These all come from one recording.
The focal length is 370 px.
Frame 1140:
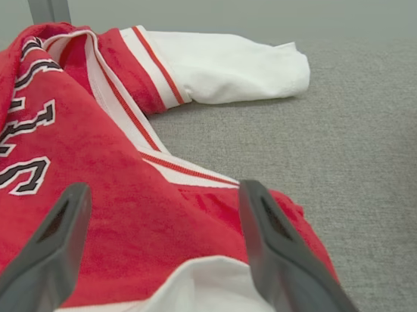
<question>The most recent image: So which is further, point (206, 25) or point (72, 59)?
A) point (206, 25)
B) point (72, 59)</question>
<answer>A</answer>
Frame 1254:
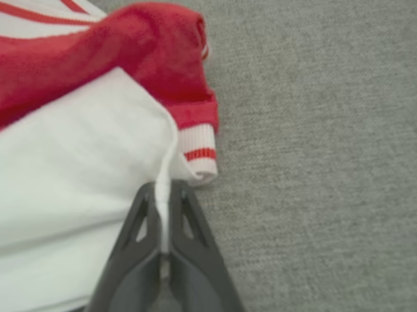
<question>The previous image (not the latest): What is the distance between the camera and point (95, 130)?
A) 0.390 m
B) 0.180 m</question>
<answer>B</answer>
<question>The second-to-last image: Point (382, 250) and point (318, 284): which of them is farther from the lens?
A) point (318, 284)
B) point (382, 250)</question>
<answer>B</answer>
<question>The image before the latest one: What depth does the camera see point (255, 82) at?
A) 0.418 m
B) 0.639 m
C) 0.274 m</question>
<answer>C</answer>
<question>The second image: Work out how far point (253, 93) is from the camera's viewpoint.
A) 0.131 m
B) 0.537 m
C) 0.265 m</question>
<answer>A</answer>
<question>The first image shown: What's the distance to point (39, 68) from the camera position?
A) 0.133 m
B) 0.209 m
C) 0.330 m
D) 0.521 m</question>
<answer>B</answer>
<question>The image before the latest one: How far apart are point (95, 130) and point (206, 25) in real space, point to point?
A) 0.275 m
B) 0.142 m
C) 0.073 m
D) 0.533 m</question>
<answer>D</answer>
